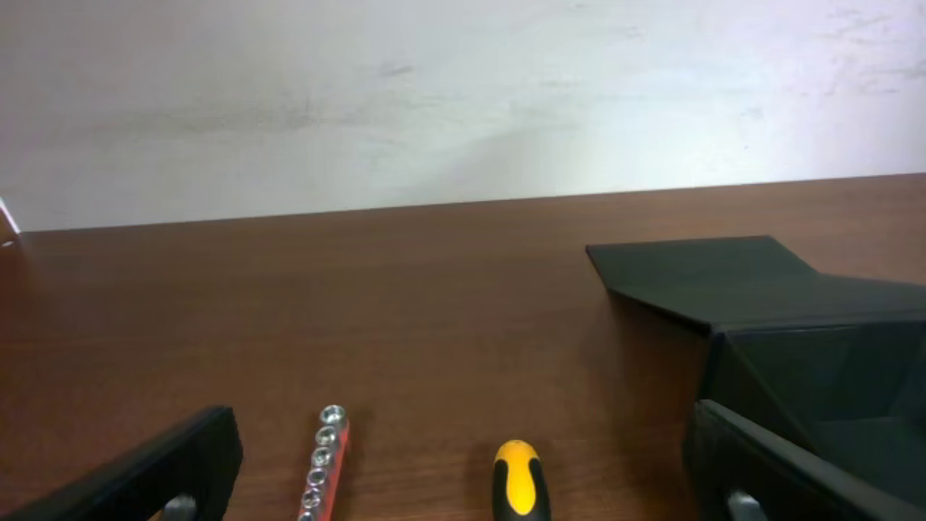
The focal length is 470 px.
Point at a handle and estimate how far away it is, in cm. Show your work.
Location: (518, 485)
Edge pixels: (494, 480), (544, 480)
Size in pixels = 544 - 494 = 50 px
Real size ≈ 2.6 cm
Depth = focal length · real size / size in pixels = 470 · 2.6 / 50 = 24.4 cm
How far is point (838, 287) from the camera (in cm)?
35.3
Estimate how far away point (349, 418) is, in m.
0.314
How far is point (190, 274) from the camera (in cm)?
48.2
